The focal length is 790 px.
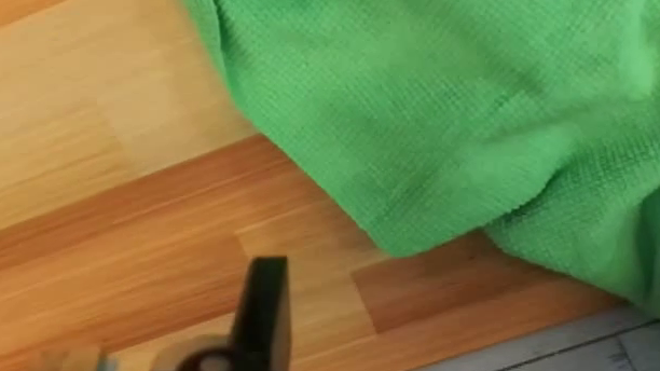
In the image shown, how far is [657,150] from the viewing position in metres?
0.209

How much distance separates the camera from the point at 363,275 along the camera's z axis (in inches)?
10.46

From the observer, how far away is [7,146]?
262mm

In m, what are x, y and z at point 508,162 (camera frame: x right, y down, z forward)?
(0.051, -0.007, 0.222)

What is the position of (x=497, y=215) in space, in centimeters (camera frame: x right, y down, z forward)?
(4.9, 0.9, 22.9)

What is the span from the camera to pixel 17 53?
248 millimetres

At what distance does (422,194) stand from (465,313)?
54mm

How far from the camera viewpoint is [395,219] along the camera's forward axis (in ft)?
0.784

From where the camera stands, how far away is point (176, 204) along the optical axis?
26.7 cm

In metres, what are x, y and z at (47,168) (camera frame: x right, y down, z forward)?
(-0.092, -0.005, 0.264)

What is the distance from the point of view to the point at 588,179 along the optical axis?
219 mm

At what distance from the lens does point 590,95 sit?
8.41 inches

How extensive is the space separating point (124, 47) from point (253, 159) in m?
0.052

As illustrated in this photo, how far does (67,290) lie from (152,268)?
3.3 centimetres

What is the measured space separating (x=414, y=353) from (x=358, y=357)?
20 millimetres

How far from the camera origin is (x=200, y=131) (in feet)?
0.840

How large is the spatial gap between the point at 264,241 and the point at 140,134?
0.053 m

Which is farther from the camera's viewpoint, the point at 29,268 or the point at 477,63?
the point at 29,268

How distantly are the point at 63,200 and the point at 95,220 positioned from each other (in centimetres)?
1.2

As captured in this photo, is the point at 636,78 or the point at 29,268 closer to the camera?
the point at 636,78

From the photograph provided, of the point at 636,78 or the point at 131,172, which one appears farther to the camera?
the point at 131,172
